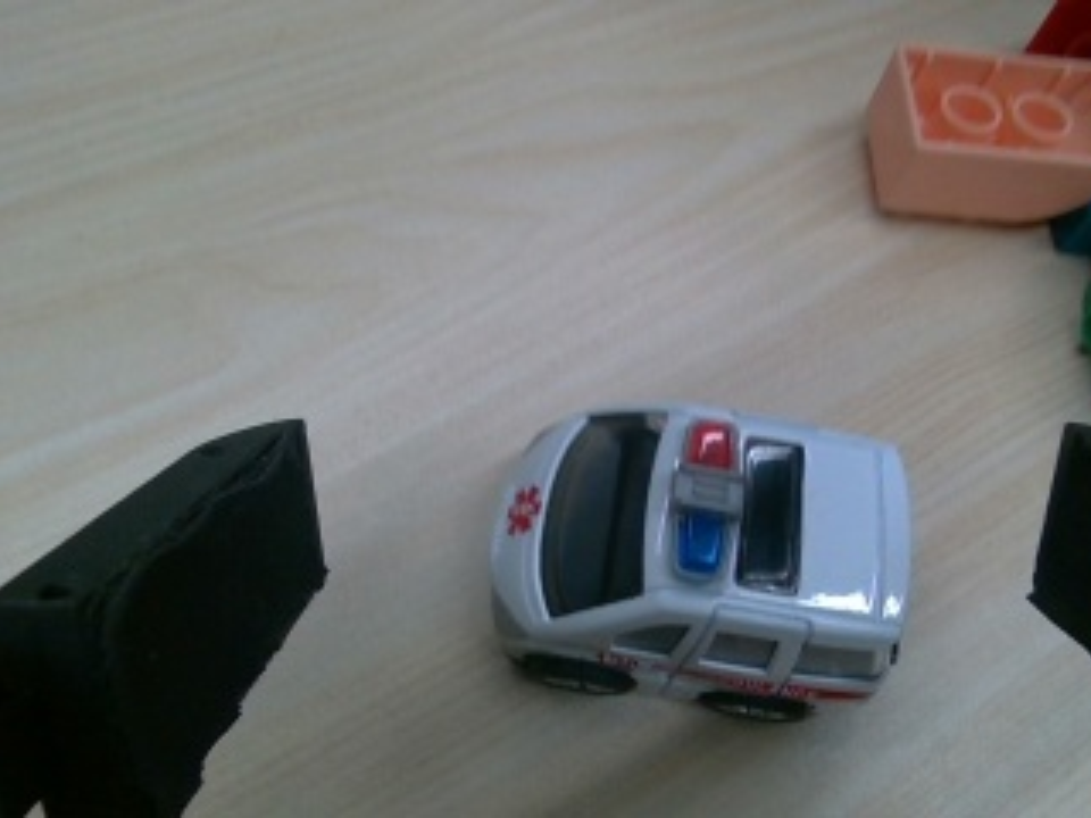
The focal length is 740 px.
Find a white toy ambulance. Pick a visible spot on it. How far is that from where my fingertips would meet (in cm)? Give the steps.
Where the fingertips would meet: pixel (672, 458), depth ≈ 11.4 cm
White toy ambulance: pixel (704, 547), depth ≈ 9.3 cm
Ahead = object depth − fingertip depth = 9.3 − 11.4 = -2.1 cm
Right of the fingertips ≈ 0.2 cm
Down from the fingertips ≈ 1.0 cm
Distance = √(ahead² + right² + down²) = √((-2.1)² + 0.2² + 1.0²) = 2.3 cm
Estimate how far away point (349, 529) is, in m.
0.130
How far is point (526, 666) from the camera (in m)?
0.114
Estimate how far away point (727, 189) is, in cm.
17.3
